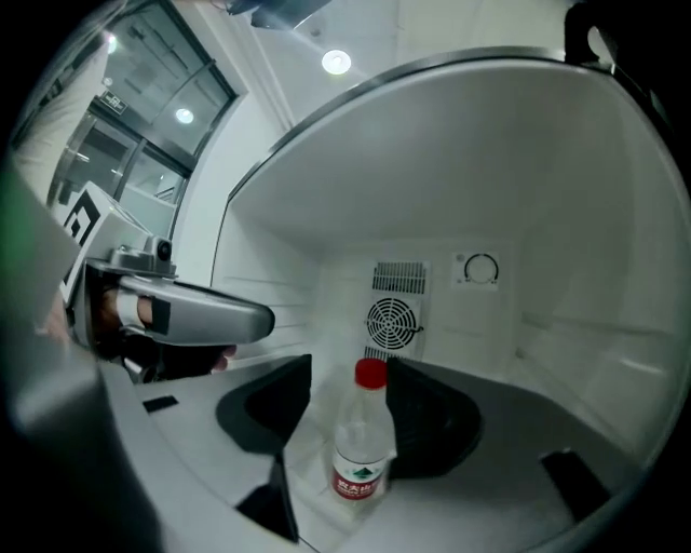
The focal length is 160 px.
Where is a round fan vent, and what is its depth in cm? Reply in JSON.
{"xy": [392, 325], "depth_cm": 23.9}
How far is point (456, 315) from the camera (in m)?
0.196
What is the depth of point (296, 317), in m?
0.315
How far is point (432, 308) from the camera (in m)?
0.217
